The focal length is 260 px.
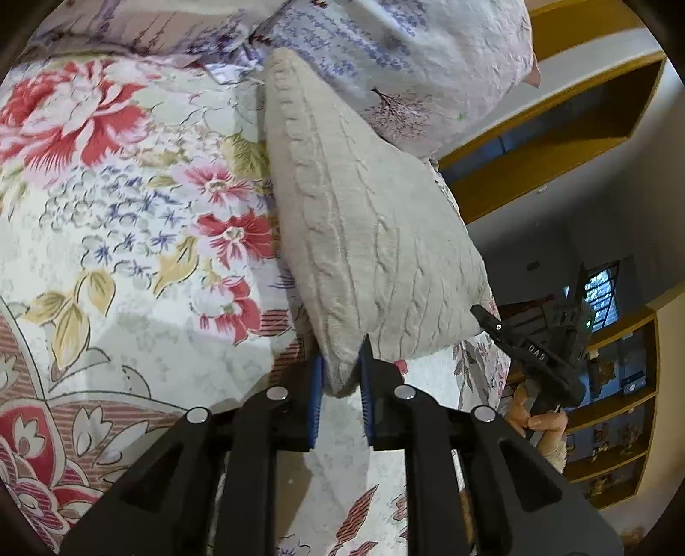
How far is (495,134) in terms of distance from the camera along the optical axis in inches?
24.71

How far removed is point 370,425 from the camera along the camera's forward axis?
0.069 meters

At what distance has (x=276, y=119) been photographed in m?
0.134

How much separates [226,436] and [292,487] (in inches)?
2.09

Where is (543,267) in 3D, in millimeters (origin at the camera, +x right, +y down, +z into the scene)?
(3094, -193, 3170)

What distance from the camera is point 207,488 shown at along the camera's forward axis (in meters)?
0.045

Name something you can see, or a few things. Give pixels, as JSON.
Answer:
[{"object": "floral bedspread", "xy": [107, 214]}, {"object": "beige cable-knit garment", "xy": [364, 240]}]

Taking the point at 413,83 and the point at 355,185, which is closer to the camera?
the point at 355,185

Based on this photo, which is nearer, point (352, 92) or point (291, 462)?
point (291, 462)

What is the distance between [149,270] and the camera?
0.269 ft

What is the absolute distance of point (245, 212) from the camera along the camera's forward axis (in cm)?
13.8

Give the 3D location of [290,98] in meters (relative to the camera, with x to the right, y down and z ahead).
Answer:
(-0.031, -0.112, 0.133)

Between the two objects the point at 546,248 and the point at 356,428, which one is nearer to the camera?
the point at 356,428

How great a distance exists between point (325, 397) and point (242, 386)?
0.043m

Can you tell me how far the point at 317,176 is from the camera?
0.392 feet

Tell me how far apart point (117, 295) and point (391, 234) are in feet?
0.424

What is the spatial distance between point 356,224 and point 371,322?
0.149 feet

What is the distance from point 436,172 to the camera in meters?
0.573
